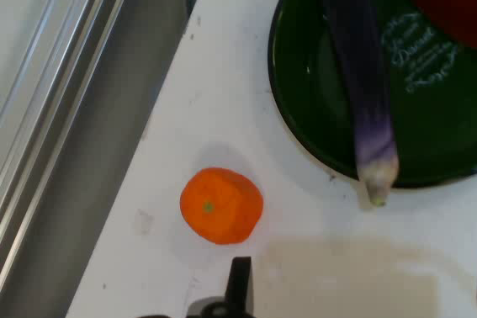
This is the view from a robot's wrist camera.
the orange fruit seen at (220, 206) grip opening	0.07 m.
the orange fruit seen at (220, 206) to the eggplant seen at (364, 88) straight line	0.14 m.
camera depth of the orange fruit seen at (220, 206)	0.40 m.
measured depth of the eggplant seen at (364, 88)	0.40 m.
